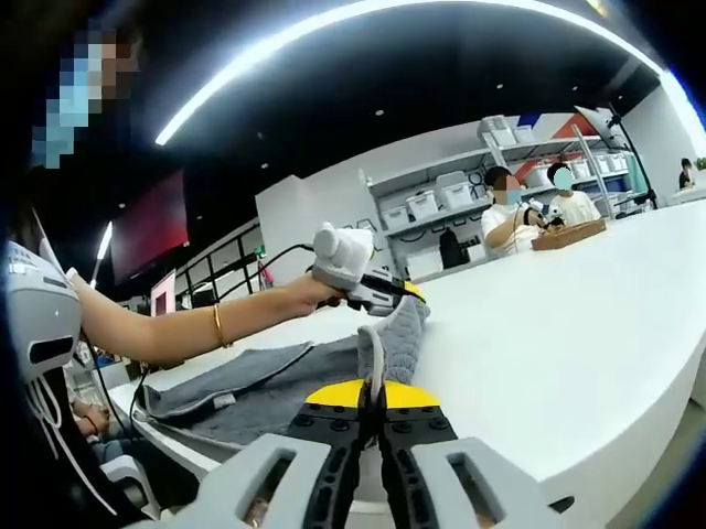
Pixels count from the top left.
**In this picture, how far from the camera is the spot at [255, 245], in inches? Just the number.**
157.3

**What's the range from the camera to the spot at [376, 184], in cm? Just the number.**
240.5

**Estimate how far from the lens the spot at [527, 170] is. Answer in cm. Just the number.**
245.6

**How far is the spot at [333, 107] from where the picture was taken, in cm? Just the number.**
208.3

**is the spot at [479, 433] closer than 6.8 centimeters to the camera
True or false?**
False

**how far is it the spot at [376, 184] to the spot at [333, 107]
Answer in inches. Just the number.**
41.6

